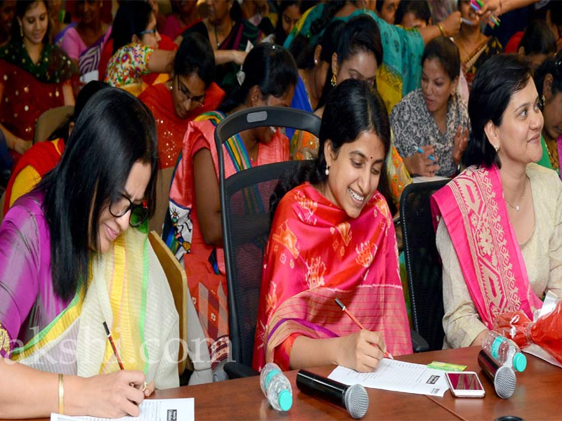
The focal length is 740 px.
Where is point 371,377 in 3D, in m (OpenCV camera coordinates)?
(0.20, 0.38, 1.67)

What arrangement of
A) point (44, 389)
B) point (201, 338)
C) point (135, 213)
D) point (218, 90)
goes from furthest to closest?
1. point (218, 90)
2. point (201, 338)
3. point (135, 213)
4. point (44, 389)

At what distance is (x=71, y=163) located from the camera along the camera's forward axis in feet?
5.33

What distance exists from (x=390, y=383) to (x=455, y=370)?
0.18 meters

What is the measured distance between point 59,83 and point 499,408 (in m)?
3.43

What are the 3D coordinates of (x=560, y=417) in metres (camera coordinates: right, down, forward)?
(0.57, 0.42, 1.50)

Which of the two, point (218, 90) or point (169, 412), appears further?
point (218, 90)

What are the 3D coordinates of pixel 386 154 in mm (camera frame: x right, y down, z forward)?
(303, -160, 2117)

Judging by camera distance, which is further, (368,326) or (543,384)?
(368,326)

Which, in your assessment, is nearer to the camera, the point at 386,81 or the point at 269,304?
the point at 269,304

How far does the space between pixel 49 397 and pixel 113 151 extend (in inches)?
20.6

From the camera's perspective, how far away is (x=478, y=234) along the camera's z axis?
2.29m

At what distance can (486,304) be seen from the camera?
2232mm

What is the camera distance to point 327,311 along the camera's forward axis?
2074 millimetres

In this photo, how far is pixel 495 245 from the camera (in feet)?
7.53

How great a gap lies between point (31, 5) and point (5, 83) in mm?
454

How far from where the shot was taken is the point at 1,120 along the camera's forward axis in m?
4.13

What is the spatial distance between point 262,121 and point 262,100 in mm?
684

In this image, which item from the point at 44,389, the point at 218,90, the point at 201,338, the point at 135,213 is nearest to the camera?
the point at 44,389

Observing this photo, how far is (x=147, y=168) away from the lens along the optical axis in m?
1.67

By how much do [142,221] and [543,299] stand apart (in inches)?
55.0

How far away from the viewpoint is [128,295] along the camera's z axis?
1826 millimetres

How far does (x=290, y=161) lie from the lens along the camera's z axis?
2244mm
